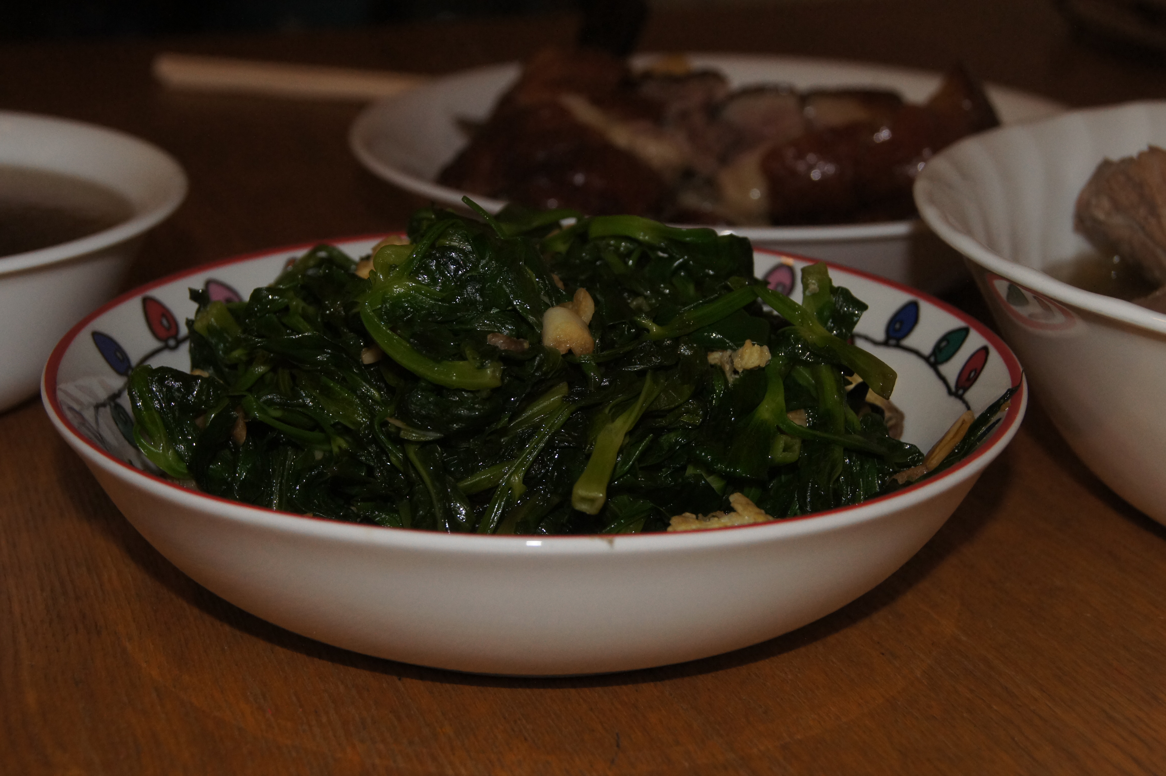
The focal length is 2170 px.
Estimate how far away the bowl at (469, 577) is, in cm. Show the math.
Opposite edges: (42, 387), (1018, 430)
Real span: about 20.0 cm
Span in pixels = sqrt((1018 - 42)^2 + (430 - 387)^2) = 977 px
Depth = focal length * real span / span in pixels = 2170 * 20.0 / 977 = 44.4 cm
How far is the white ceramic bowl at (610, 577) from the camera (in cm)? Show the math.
Opposite edges: (42, 387), (1018, 430)
Real span: about 20.0 cm
Span in pixels = sqrt((1018 - 42)^2 + (430 - 387)^2) = 977 px
Depth = focal length * real span / span in pixels = 2170 * 20.0 / 977 = 44.4 cm
